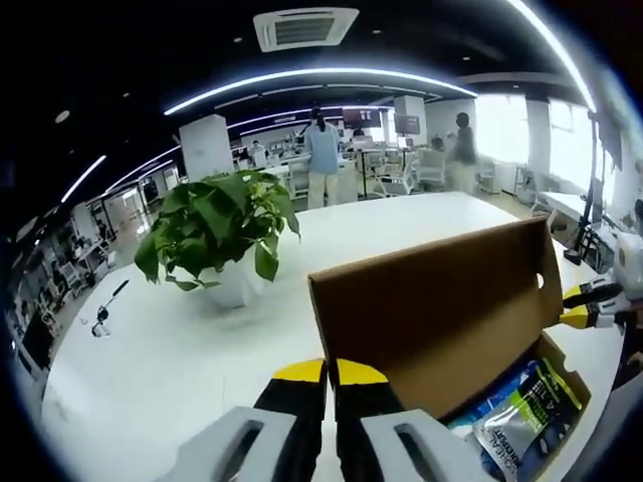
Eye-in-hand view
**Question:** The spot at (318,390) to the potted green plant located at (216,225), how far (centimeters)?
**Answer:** 28 centimeters

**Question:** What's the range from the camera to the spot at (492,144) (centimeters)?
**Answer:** 315 centimeters

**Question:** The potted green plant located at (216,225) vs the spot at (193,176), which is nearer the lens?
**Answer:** the potted green plant located at (216,225)

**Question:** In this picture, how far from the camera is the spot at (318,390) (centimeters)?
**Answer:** 8 centimeters

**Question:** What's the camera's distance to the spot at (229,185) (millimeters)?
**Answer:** 294 millimeters

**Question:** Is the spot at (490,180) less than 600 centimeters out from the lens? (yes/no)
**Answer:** yes

